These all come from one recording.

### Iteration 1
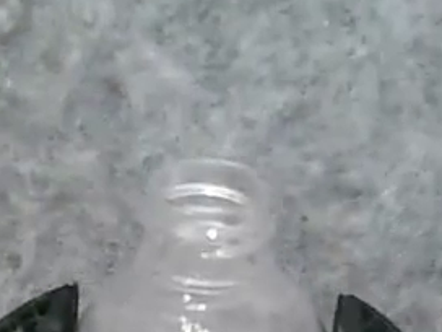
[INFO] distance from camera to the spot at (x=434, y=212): 13.3 centimeters.
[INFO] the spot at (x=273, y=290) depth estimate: 12.7 centimeters.

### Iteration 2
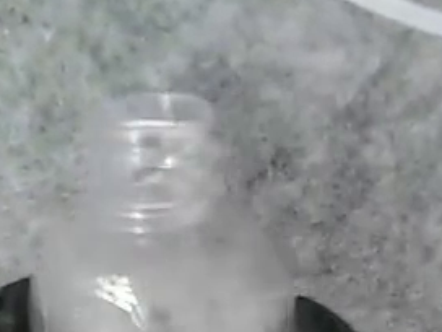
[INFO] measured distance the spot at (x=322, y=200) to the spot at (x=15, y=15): 6.3 centimeters.

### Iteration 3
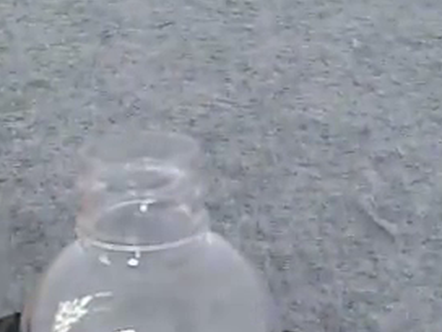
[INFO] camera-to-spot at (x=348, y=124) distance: 39.8 centimeters.
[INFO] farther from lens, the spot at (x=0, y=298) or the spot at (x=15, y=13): The spot at (x=15, y=13).
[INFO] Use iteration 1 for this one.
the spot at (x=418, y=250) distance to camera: 13.6 centimeters.
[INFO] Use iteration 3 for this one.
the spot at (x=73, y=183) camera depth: 34.0 centimeters.
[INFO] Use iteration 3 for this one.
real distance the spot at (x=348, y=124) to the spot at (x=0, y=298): 20.7 centimeters.
